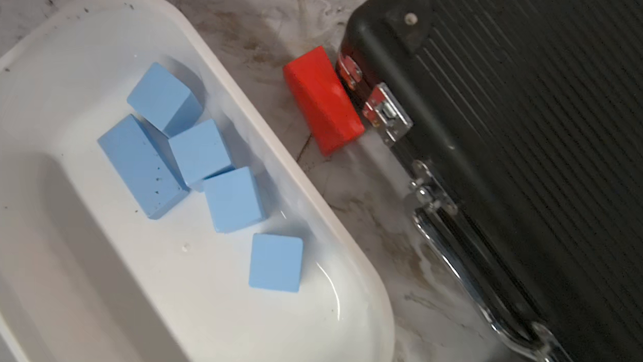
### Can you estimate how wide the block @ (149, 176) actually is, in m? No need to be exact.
~0.03 m.

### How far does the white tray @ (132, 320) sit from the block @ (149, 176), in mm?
~89 mm.

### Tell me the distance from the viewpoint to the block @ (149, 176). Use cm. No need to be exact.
~22 cm.

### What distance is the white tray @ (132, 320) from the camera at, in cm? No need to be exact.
~23 cm.

